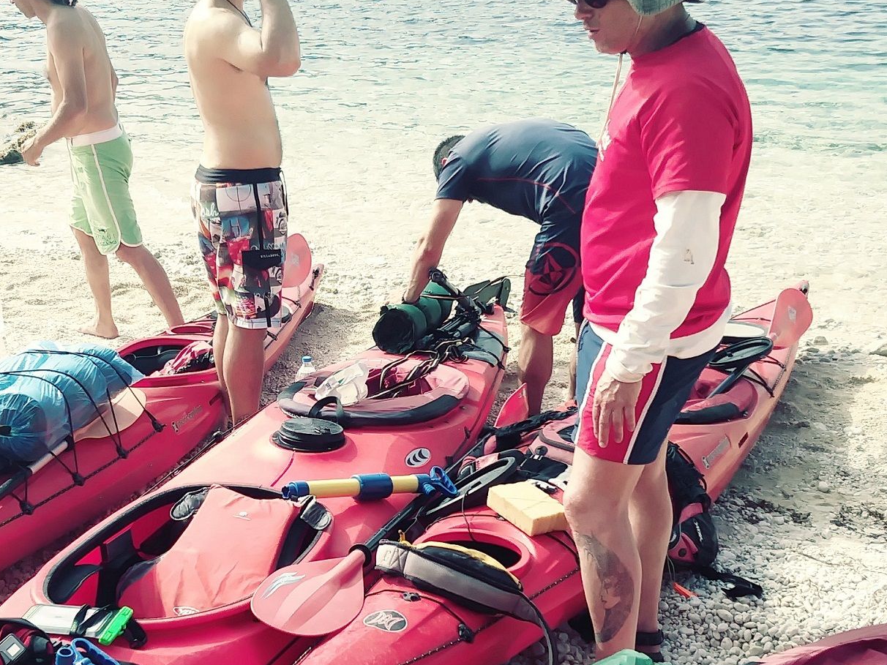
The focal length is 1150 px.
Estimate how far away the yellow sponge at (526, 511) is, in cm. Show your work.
Opposite edges: (486, 505), (561, 505)
Physical size ≈ 25.6 cm
Apparent size = 561 - 486 = 75 px
Distance = focal length · physical size / apparent size = 1150 · 25.6 / 75 = 392.5 cm
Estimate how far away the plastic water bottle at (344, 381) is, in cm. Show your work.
Opposite edges: (315, 399), (369, 371)
Physical size ≈ 26.3 cm
Apparent size = √((369 - 315)² + (399 - 371)²) = 61 px
Distance = focal length · physical size / apparent size = 1150 · 26.3 / 61 = 495.8 cm
